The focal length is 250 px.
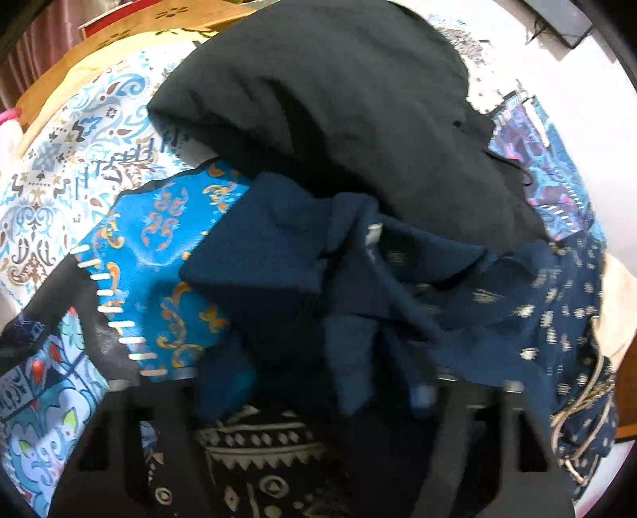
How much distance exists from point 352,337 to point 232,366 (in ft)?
0.142

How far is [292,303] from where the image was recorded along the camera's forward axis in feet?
0.288

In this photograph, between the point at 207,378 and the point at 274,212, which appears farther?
the point at 274,212

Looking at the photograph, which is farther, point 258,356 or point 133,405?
point 258,356

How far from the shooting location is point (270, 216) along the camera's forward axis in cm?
10.0

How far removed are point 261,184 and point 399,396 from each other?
0.104 metres

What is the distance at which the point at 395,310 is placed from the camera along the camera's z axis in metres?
0.083

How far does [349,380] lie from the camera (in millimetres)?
74

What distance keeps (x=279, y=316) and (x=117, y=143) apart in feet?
0.460

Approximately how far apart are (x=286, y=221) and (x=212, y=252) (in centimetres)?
3.2

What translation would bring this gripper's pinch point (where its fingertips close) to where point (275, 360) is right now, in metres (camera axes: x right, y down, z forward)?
(-0.014, -0.001, -0.042)

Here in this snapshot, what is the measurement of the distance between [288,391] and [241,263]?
0.052m

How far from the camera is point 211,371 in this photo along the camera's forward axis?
72 mm

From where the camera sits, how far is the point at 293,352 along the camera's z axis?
8.6cm

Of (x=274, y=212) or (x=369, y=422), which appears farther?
(x=274, y=212)

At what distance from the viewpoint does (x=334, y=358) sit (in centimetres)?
7.9

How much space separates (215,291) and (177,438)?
0.053 m

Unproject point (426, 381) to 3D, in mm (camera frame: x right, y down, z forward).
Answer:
(35, 35, 63)

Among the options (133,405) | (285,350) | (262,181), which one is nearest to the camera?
(133,405)

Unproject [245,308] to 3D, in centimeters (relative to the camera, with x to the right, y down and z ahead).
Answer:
(-2.4, 1.6, 8.8)

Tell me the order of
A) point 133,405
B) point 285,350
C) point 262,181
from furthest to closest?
point 262,181 → point 285,350 → point 133,405

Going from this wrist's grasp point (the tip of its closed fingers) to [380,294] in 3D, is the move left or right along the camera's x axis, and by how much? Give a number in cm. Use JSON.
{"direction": "right", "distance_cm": 2.3}

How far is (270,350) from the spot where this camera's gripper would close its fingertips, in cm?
4.5

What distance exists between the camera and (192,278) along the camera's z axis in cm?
8.3

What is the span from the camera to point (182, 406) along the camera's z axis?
0.058 metres

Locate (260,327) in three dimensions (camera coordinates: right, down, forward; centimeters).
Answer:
(-1.9, 2.3, 8.9)
